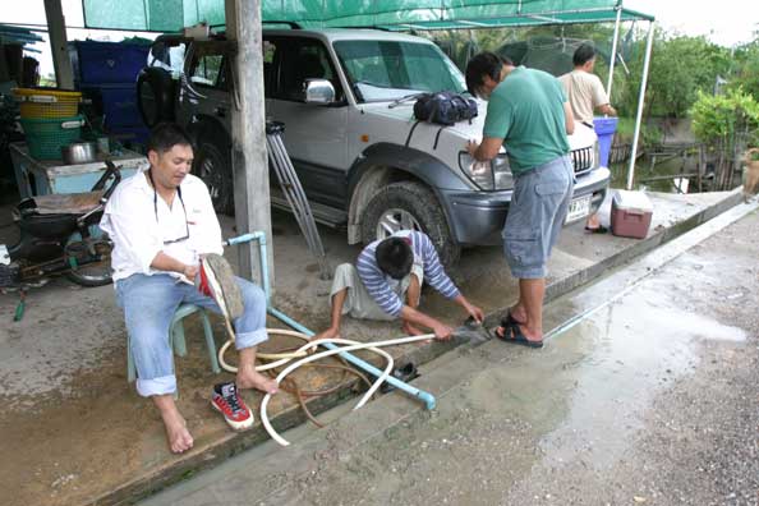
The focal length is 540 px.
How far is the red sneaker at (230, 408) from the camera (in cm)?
267.8
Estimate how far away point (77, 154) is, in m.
4.559
